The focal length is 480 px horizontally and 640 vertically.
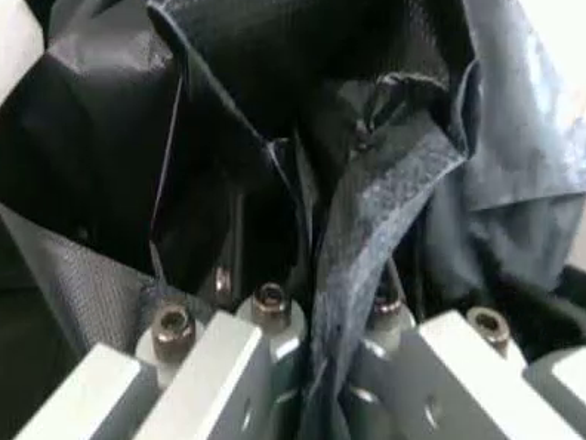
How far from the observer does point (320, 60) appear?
0.119 meters

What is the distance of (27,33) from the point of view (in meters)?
0.231

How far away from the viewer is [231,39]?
0.355ft

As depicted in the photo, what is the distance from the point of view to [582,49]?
54.9 cm

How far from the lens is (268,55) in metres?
0.112

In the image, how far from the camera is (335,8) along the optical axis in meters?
0.114

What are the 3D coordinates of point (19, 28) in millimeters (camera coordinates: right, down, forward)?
(-138, -72, 228)

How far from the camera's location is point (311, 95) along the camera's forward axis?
4.84 inches

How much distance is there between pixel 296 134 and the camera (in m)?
0.125

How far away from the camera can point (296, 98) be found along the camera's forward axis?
0.397ft
